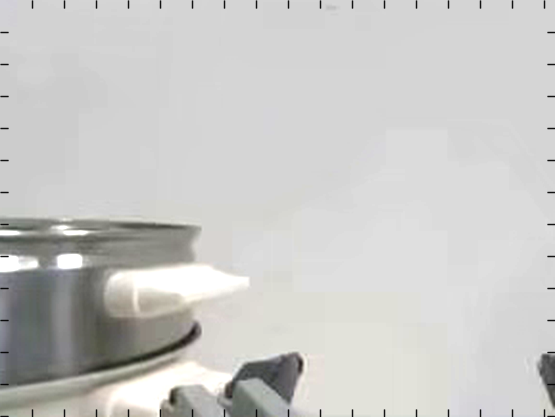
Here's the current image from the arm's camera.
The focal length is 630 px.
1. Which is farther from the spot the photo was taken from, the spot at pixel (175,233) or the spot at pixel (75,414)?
spot at pixel (175,233)
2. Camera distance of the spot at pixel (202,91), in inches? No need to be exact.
30
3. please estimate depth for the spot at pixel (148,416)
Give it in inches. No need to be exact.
13
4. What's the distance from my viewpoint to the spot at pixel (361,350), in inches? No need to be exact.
27
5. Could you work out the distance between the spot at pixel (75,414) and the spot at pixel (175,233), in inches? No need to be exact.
5
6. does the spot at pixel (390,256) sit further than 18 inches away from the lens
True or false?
True
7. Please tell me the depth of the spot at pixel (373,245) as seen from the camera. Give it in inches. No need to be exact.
27
